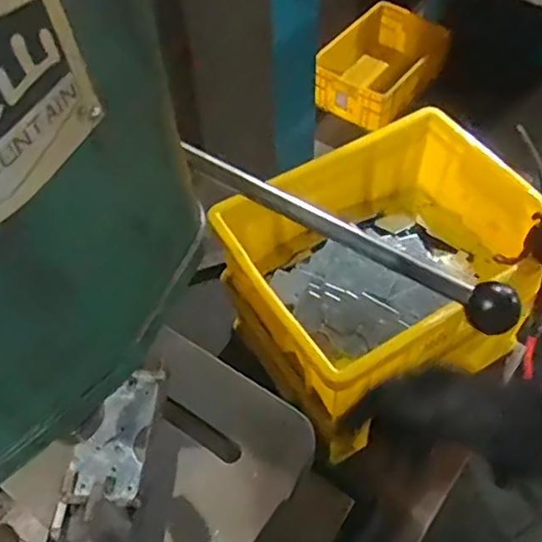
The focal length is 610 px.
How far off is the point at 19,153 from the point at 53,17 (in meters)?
0.04

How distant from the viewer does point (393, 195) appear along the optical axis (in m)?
0.87

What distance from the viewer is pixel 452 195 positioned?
0.81 metres

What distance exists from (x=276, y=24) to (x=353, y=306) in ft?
2.07

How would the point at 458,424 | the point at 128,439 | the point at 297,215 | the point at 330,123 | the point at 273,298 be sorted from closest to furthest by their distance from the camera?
the point at 297,215 < the point at 458,424 < the point at 128,439 < the point at 273,298 < the point at 330,123

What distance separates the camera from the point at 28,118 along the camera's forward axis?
0.16m

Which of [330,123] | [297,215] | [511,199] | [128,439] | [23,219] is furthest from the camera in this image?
[330,123]

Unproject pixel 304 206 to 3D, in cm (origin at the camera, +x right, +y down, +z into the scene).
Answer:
(1.9, -3.7, 35.8)

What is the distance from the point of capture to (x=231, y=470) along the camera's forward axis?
1.565 feet

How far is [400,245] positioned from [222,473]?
0.39m

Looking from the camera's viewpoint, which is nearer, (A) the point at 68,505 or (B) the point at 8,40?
(B) the point at 8,40

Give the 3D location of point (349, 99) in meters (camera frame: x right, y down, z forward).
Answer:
(0.284, -0.620, 2.219)

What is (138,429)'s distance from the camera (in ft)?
1.53

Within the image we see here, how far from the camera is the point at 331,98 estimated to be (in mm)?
2222

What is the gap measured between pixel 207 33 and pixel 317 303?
73.2 centimetres

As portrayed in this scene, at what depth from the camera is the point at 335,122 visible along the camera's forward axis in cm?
244.9

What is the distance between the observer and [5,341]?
0.614ft

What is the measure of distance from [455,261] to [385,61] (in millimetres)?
2078

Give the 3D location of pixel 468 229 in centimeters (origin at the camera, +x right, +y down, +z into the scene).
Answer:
(26.1, -5.5, 80.0)

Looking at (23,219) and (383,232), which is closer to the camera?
(23,219)

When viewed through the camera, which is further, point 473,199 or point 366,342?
point 473,199

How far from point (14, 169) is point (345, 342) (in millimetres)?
553

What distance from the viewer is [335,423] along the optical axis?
659mm
